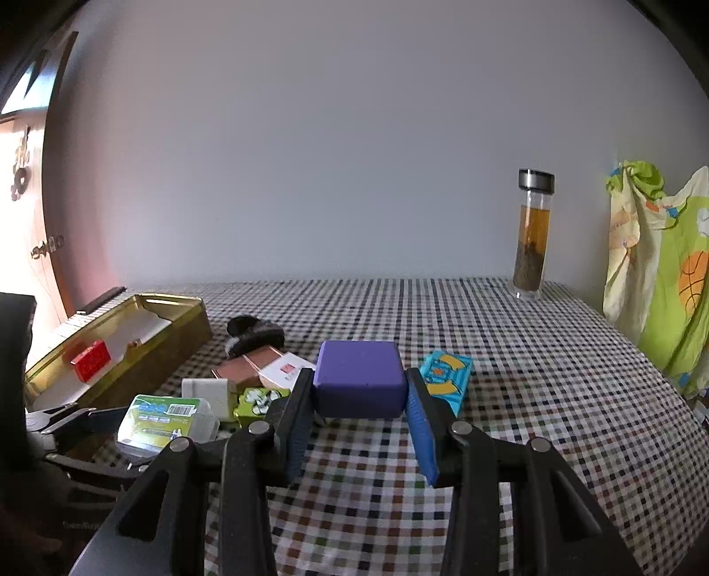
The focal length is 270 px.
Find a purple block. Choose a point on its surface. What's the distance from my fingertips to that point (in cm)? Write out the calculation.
Where the fingertips would meet: pixel (360, 378), depth ≈ 12.9 cm
Purple block: pixel (360, 379), depth ≈ 10.7 cm
Ahead = object depth − fingertip depth = 10.7 − 12.9 = -2.2 cm
Right of the fingertips ≈ 0.0 cm
Down from the fingertips ≈ -0.6 cm
Distance = √(ahead² + right² + down²) = √((-2.2)² + 0.0² + (-0.6)²) = 2.3 cm
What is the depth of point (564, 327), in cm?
30.4
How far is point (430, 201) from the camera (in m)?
0.434
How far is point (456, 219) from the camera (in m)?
0.441
